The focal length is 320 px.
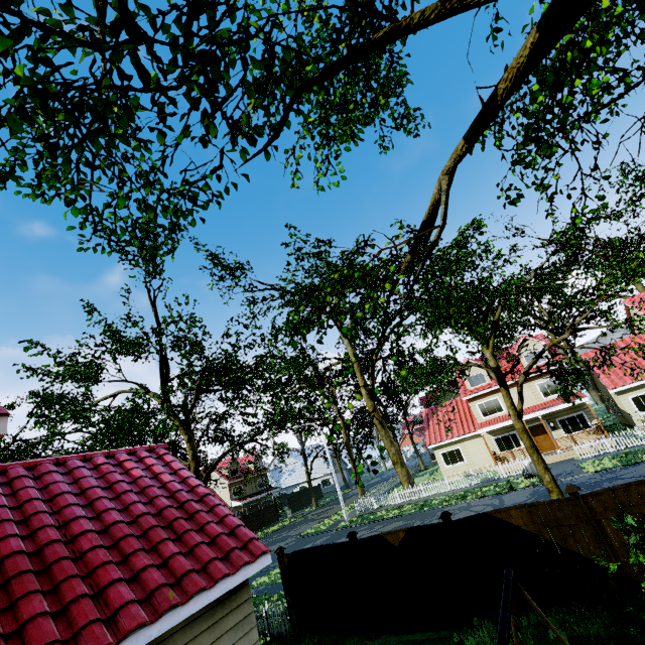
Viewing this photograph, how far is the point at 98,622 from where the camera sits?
4691 millimetres

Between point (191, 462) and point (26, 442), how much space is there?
20.1 m

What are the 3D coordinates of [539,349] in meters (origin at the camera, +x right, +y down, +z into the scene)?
(18.37, 2.26, 27.28)

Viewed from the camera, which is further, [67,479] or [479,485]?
[479,485]

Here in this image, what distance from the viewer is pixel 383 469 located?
70125 mm

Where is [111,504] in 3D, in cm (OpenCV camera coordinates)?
(-451, 389, 689)

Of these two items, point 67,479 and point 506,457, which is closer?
point 67,479

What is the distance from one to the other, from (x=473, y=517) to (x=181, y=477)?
7.80m

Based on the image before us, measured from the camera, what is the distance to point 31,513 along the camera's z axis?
5996 millimetres

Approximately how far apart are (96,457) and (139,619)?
467 cm

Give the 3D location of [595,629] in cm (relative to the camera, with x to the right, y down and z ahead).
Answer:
(544, 612, 643)

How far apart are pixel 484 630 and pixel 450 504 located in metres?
16.5

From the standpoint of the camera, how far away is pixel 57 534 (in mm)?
5789

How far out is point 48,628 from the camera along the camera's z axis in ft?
14.4

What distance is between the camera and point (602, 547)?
705cm

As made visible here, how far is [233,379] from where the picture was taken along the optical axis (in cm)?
1412

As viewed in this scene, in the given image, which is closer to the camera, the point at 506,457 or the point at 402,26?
the point at 402,26

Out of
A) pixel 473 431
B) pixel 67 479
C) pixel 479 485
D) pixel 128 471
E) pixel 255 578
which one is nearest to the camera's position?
pixel 67 479

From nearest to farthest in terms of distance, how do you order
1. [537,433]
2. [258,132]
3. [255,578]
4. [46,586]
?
[258,132], [46,586], [255,578], [537,433]

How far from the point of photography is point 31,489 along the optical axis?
6.55m

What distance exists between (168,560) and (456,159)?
8.14 meters

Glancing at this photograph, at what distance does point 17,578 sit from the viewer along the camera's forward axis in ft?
15.9

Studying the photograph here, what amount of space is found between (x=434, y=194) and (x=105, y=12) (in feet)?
21.3
